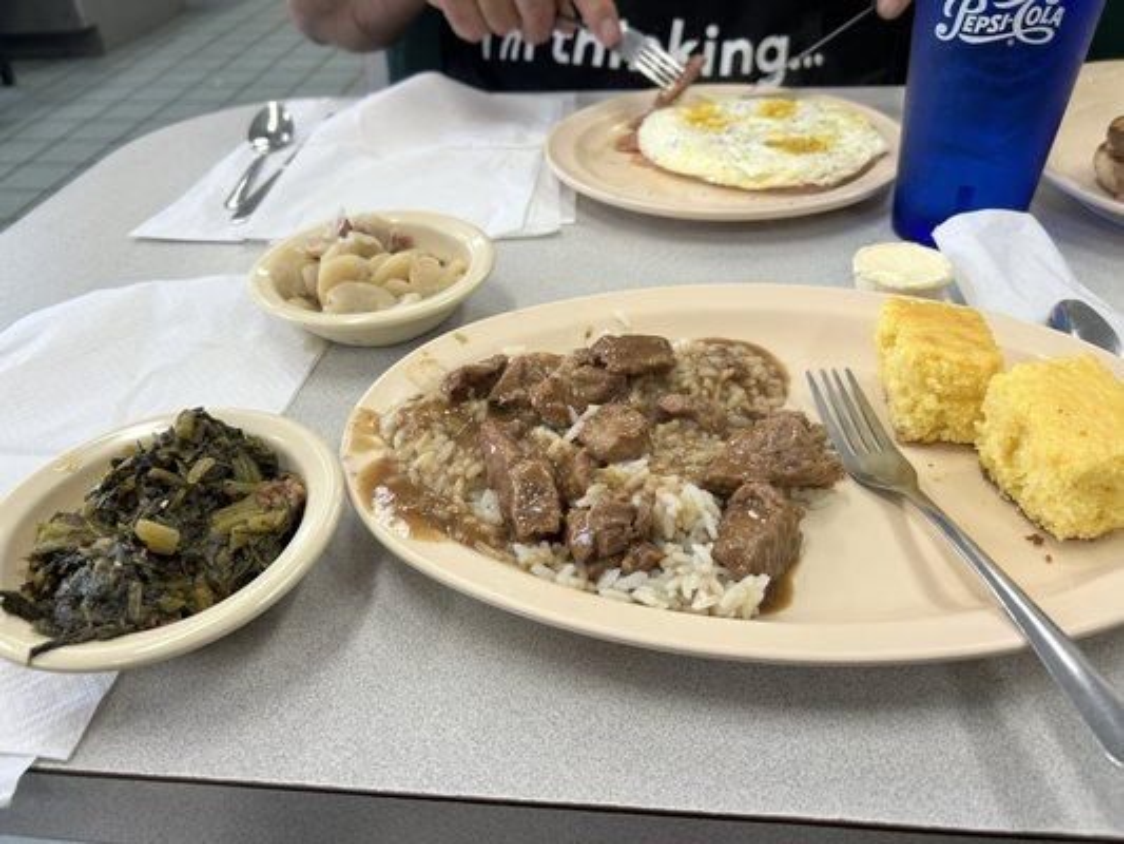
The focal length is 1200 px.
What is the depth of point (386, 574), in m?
0.526
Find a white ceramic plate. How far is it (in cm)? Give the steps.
Pixel: (690, 195)
Opposite edges: (547, 157), (888, 182)
Size in the image = √((888 − 547)² + (182 − 157)²) = 342 px
Physical size ≈ 21.9 cm
Distance = focal length × physical size / size in the image = 1200 × 21.9 / 342 = 76.8 cm
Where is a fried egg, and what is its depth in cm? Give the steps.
Pixel: (760, 142)
Opposite edges: (637, 136), (884, 146)
Size in the image = √((884 − 637)² + (146 − 136)²) = 247 px
Physical size ≈ 15.8 cm
Distance = focal length × physical size / size in the image = 1200 × 15.8 / 247 = 76.8 cm
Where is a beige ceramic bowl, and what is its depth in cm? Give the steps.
Pixel: (393, 319)
Opposite edges: (266, 311), (494, 256)
Size in the image = √((494 − 266)² + (311 − 256)²) = 235 px
Physical size ≈ 12.5 cm
Distance = focal length × physical size / size in the image = 1200 × 12.5 / 235 = 63.8 cm
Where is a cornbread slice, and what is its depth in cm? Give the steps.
Pixel: (935, 368)
Opposite edges: (922, 300), (947, 442)
Size in the image = √((947 − 922)² + (442 − 300)²) = 144 px
Physical size ≈ 6.6 cm
Distance = focal length × physical size / size in the image = 1200 × 6.6 / 144 = 55.0 cm
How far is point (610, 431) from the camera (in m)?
0.556
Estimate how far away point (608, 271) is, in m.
0.704
